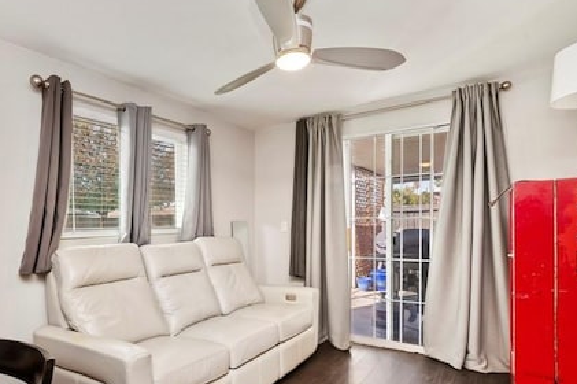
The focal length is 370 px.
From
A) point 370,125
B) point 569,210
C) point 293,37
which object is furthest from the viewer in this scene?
point 370,125

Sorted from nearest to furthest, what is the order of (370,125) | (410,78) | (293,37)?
(293,37) < (410,78) < (370,125)

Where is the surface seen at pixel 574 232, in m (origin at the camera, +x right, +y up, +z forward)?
(1.43, -0.22, 2.11)

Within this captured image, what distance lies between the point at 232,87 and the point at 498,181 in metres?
2.27

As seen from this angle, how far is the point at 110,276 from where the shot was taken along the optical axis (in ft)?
7.53

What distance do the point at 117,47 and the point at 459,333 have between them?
3.36 metres

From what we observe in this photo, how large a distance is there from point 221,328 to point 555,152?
9.35 ft

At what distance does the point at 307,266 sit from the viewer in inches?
152

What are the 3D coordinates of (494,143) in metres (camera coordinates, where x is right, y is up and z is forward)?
(1.59, 0.36, 3.28)

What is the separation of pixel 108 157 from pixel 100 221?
504 millimetres

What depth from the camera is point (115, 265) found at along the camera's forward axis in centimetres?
236

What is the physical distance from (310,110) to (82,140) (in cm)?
219

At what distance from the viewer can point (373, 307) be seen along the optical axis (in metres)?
3.84

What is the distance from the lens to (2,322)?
1.94m

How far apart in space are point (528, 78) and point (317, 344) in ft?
9.17

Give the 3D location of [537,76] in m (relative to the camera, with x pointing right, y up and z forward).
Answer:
(1.86, 0.86, 3.26)

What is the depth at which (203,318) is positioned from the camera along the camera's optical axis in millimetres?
2714

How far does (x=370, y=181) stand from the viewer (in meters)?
3.93

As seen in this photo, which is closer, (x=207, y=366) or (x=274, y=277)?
(x=207, y=366)

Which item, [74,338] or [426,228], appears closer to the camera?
[74,338]

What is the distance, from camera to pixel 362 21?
7.51 feet

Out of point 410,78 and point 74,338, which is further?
point 410,78

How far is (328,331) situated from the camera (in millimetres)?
3799
